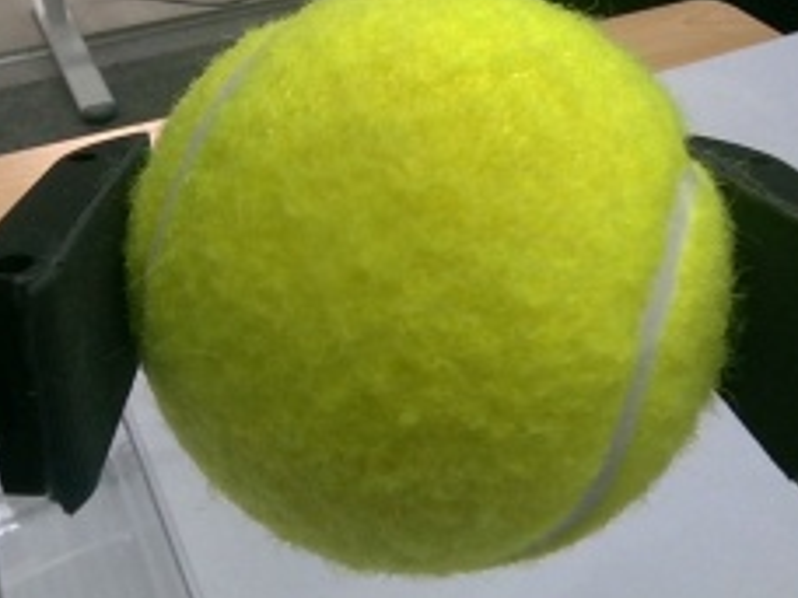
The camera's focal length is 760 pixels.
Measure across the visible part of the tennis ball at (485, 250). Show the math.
Actual span ≈ 6.7 cm
Edge pixels: (163, 405), (687, 154)
Apparent span = √((687 − 163)² + (405 − 154)²) = 581 px
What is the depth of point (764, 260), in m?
0.089
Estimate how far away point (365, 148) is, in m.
0.075
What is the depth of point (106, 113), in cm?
149.9
